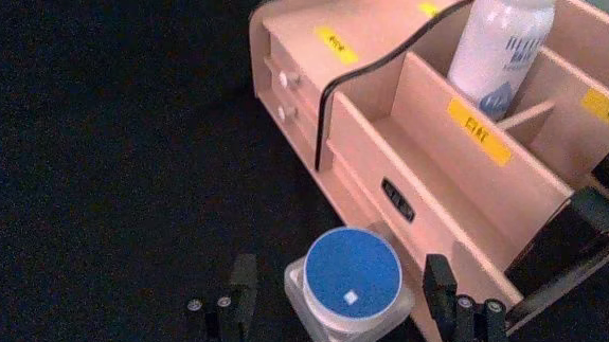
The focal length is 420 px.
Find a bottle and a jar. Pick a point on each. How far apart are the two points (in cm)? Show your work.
Bottle: pixel (509, 22), depth ≈ 21.8 cm
Jar: pixel (351, 282), depth ≈ 22.0 cm
Difference in the image plane ≈ 16.0 cm
Depth difference = 22.0 - 21.8 = 0.2 cm
Straight-line distance = √(difference in the image plane² + depth difference²) = √(16.0² + 0.2²) = 16.0 cm
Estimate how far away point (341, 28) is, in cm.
33.8
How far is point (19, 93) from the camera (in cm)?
37.0
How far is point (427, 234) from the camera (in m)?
0.23
